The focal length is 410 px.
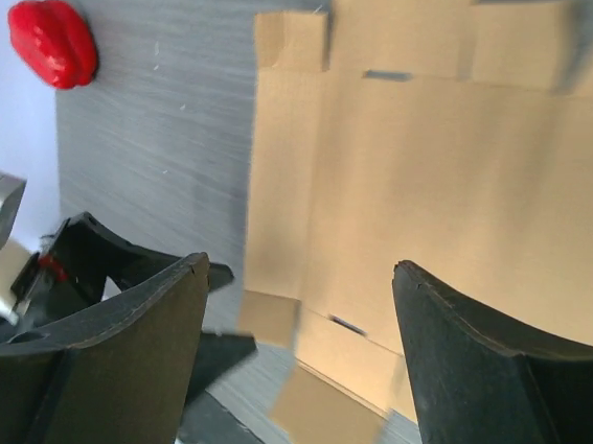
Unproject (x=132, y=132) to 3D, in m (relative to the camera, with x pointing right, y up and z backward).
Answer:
(-0.178, 0.097, -0.445)

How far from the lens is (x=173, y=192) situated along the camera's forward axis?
0.416m

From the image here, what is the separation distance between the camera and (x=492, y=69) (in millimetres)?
211

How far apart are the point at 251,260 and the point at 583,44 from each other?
27.2 centimetres

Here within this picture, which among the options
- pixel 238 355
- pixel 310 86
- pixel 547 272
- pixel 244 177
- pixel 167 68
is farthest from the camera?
pixel 167 68

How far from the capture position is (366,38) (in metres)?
0.253

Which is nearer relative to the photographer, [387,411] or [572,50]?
[572,50]

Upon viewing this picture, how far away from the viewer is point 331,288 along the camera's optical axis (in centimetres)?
30.8

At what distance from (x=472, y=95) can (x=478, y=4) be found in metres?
0.046

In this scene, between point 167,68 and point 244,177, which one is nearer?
point 244,177

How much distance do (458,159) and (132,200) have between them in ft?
1.209

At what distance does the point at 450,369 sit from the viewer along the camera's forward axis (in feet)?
0.299

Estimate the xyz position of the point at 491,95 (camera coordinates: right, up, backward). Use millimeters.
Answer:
(104, 68, -214)

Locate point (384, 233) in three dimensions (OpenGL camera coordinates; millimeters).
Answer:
(58, -8, -271)

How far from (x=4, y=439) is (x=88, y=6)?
523 millimetres

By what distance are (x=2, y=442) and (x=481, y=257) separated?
0.752ft

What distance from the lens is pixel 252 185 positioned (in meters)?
0.342

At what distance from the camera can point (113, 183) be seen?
0.492 meters

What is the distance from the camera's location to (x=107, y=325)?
8.3 cm

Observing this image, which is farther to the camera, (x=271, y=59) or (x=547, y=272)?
(x=271, y=59)

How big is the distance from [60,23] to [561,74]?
0.474m

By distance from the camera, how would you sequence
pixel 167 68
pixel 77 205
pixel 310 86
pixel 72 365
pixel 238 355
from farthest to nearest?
1. pixel 77 205
2. pixel 167 68
3. pixel 310 86
4. pixel 238 355
5. pixel 72 365

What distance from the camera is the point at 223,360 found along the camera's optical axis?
0.808 ft
